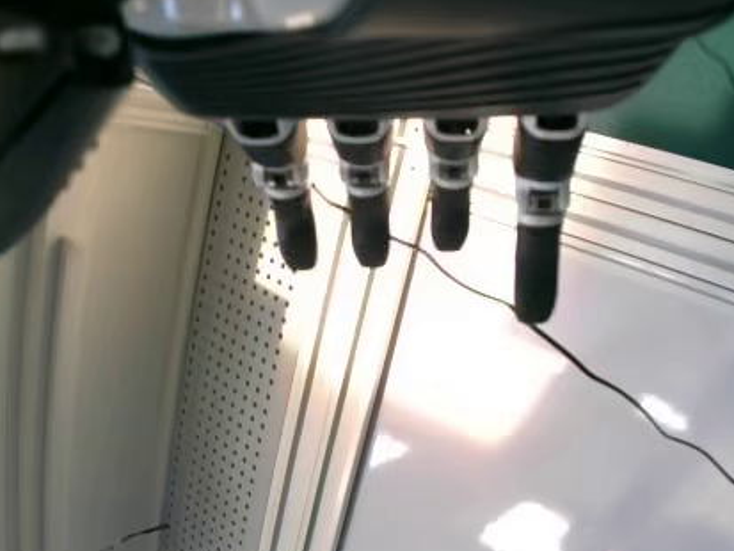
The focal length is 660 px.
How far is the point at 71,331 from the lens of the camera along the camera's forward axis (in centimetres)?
81.2

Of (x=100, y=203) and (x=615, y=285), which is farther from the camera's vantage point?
(x=100, y=203)

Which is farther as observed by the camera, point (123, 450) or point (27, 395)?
point (123, 450)

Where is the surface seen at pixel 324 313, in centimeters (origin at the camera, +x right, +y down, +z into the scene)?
(-5.1, 4.5, 78.1)

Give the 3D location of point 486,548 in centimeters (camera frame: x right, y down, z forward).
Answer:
(12.6, 29.4, 67.0)

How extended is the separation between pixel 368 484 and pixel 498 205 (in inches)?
14.45

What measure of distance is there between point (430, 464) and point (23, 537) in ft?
1.940

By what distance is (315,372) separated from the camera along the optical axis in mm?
799

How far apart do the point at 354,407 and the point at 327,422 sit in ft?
0.156

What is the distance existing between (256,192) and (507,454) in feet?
1.492

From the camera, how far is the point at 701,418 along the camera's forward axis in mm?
528

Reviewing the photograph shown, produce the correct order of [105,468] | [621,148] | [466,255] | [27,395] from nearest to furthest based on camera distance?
[621,148], [466,255], [27,395], [105,468]

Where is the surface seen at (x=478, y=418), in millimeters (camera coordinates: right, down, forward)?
(116, 150, 675)

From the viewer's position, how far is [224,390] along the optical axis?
90.8 cm

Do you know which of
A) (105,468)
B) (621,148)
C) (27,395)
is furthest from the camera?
(105,468)

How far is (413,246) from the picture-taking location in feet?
2.336

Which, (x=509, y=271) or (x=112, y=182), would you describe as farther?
(x=112, y=182)

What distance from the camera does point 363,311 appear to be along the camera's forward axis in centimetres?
74.8

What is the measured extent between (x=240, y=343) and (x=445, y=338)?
12.39 inches

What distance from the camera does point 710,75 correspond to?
513 mm

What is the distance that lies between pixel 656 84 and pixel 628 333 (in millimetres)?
228

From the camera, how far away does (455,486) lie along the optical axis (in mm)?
694

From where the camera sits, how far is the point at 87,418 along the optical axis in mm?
868
